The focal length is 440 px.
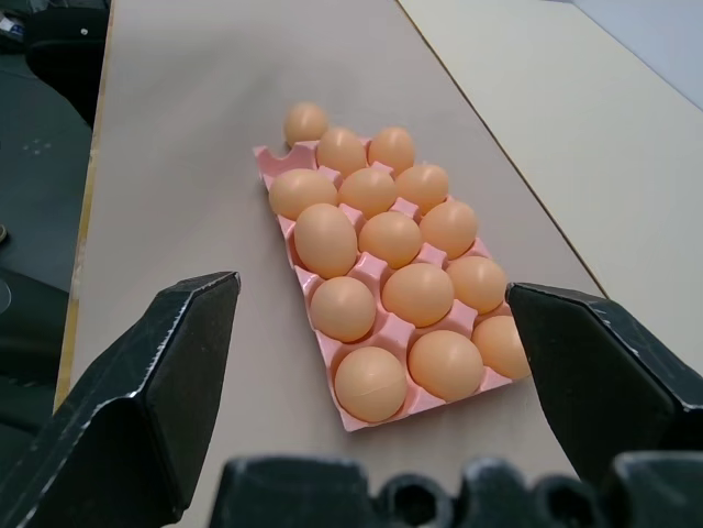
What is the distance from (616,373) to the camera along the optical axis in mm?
66

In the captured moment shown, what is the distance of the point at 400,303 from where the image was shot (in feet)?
0.857

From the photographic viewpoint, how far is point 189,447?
2.70 inches

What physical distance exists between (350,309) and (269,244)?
0.104 m

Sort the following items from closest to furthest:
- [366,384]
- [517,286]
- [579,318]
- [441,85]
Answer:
[579,318] < [517,286] < [366,384] < [441,85]

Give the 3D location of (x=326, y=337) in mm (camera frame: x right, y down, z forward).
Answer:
(-10, 42, 243)

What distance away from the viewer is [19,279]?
16.92 inches

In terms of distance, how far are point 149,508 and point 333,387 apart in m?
0.174

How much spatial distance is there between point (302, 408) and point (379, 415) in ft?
0.160

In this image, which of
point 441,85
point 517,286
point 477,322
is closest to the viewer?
point 517,286

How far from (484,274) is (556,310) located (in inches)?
7.93

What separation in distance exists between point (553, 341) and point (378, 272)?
19.5 centimetres

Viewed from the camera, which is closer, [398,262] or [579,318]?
[579,318]

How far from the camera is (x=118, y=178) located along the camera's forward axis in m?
0.336

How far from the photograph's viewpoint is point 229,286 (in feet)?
0.314

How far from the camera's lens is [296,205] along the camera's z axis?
29.2cm

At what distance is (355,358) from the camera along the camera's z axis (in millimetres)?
233

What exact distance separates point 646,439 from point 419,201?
27.6 centimetres

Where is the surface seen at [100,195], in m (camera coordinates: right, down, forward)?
(-0.183, -0.050, 0.322)

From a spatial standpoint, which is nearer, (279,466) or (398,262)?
(279,466)

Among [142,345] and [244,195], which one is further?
[244,195]

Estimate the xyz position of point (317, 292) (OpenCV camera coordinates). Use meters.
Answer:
(-0.016, 0.018, 0.254)

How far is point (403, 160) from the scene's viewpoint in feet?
1.176
